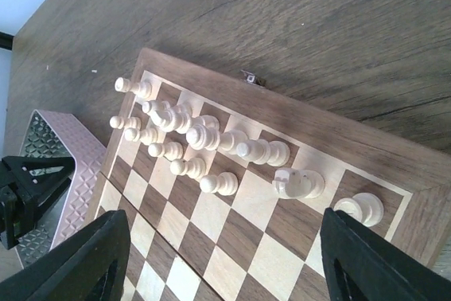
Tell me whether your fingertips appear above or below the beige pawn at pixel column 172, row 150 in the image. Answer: Below.
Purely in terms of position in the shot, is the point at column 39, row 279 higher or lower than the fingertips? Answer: Lower.
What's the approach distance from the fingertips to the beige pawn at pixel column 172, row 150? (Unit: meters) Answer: 0.145 meters.
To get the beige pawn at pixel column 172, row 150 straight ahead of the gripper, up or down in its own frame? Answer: Down.
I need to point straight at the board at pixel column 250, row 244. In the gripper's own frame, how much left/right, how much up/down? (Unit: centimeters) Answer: 1.8 centimeters right, then 9.1 centimeters down.
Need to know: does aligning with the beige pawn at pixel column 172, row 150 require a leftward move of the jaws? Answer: Yes.
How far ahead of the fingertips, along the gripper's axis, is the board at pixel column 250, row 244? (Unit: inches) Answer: 3.1 inches.
